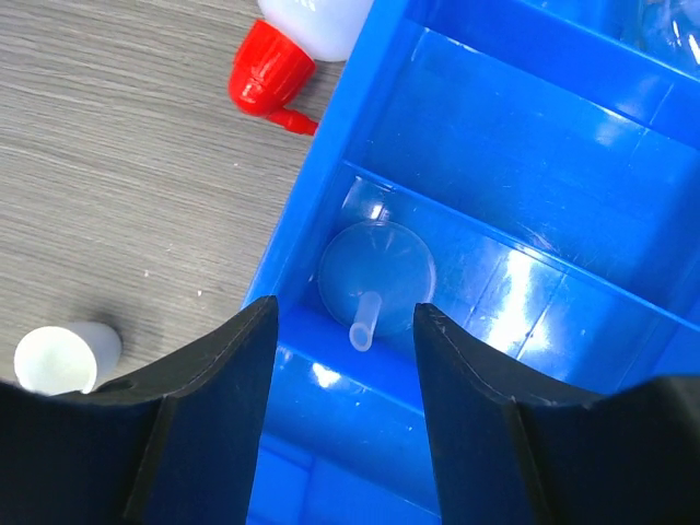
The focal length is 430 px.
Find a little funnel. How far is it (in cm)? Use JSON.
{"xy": [377, 266], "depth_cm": 23.4}
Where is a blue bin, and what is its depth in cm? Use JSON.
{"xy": [318, 181], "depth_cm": 15.1}
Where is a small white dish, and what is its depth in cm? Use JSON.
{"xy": [66, 352], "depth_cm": 24.0}
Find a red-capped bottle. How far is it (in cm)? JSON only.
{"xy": [287, 53], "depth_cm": 18.8}
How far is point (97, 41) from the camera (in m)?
0.239
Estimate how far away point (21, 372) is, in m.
0.231
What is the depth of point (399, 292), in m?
0.235
